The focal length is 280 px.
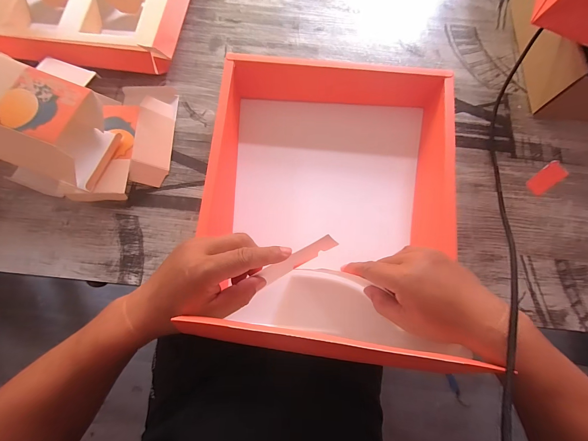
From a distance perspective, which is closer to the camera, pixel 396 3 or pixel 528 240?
pixel 528 240

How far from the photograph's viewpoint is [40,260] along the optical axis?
35.7 centimetres

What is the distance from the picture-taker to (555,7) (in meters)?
0.339

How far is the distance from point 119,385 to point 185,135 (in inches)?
38.21

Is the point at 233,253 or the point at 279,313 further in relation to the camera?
the point at 279,313

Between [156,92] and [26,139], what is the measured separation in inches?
7.10

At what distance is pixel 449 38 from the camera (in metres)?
0.490

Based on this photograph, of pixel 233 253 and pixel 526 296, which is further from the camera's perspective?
pixel 526 296

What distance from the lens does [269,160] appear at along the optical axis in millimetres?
430

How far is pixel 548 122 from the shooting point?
446mm

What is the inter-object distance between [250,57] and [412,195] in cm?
30.6

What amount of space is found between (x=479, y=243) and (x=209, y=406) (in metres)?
0.443

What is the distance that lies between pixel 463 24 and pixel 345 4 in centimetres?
21.5

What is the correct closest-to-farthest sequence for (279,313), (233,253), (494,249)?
(233,253), (279,313), (494,249)

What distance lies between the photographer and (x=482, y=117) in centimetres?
44.4

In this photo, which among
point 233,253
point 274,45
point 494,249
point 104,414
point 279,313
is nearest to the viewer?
point 233,253

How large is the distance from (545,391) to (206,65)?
0.580 m

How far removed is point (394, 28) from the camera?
49.4 cm

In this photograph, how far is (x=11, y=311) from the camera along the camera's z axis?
110.9 centimetres

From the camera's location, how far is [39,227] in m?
0.373

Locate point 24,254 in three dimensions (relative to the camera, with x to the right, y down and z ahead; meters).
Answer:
(-0.347, 0.044, 0.359)

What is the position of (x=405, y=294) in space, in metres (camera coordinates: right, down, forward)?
(0.108, 0.071, 0.268)

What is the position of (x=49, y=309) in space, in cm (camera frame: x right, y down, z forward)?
(-92.0, 33.3, 104.6)
